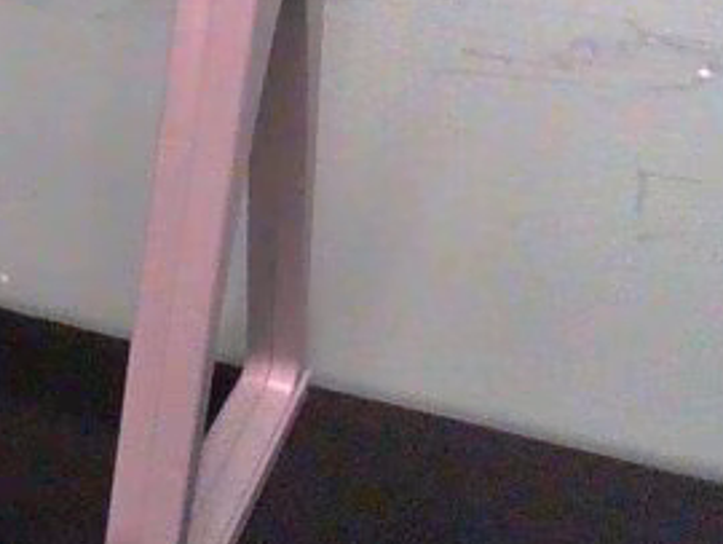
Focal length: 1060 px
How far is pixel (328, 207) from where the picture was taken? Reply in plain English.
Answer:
416 mm, roughly.
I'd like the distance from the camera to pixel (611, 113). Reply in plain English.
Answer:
It's 383 mm away.
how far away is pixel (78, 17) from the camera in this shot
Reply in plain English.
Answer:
Its depth is about 401 mm.
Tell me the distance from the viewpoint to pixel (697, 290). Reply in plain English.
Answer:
Maybe 404 mm.
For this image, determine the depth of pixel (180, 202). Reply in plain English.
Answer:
About 258 mm.
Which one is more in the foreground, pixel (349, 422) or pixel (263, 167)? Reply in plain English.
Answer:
Pixel (263, 167) is closer.
